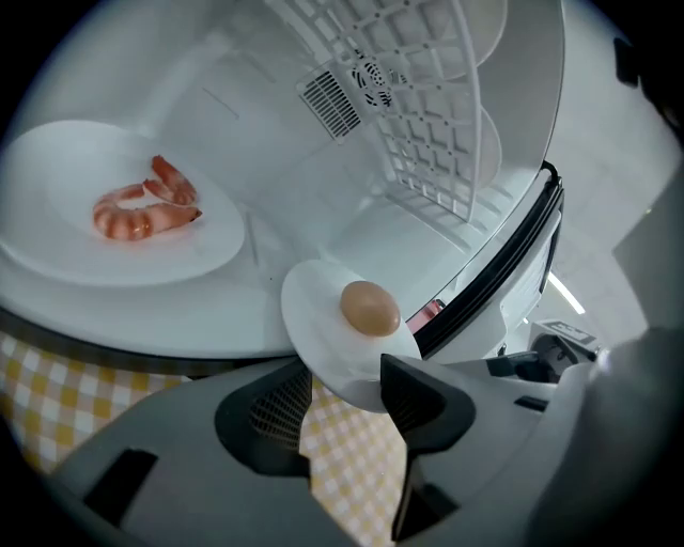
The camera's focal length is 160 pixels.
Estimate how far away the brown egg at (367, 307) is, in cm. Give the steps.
Actual span ≈ 5.1 cm
Edge pixels: (343, 290), (396, 328)
Span in the image = √((396 − 343)² + (328 − 290)²) = 65 px
Depth = focal length × actual span / span in the image = 160 × 5.1 / 65 = 12.6 cm
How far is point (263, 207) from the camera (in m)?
0.201
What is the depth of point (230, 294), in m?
0.085
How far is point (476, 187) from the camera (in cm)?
13.4
